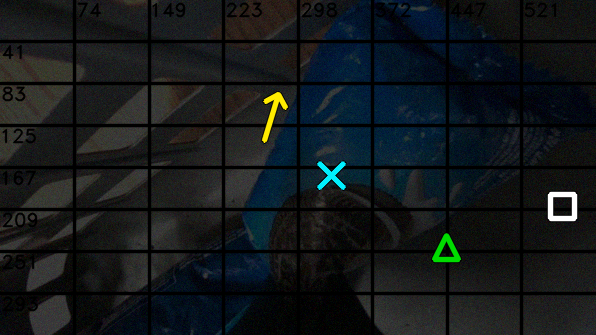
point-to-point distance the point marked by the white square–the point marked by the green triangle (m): 0.043
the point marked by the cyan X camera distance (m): 0.081
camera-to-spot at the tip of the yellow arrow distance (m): 0.128
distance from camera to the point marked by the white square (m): 0.109
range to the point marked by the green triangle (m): 0.124
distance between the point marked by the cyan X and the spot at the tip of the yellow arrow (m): 0.061
